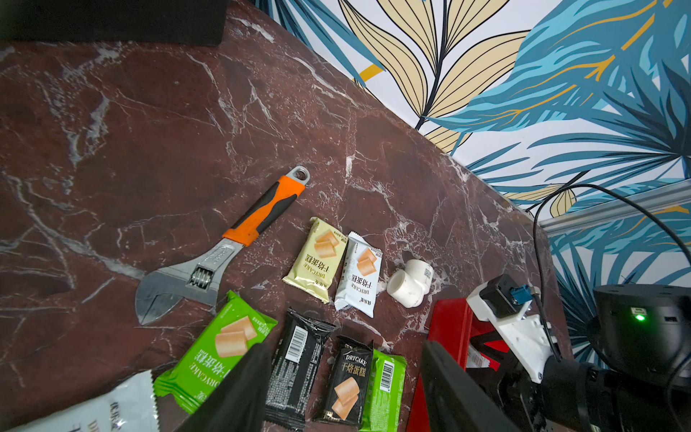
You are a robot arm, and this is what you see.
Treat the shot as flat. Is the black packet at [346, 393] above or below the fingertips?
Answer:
below
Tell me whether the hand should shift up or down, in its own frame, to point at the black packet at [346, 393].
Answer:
down
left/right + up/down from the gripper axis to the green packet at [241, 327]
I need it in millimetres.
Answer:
89 millimetres to the left / 87 millimetres down
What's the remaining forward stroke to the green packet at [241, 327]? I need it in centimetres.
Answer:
8.3 centimetres
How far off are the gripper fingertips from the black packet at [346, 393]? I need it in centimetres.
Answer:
18.1 centimetres
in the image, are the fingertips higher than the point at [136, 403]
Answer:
yes
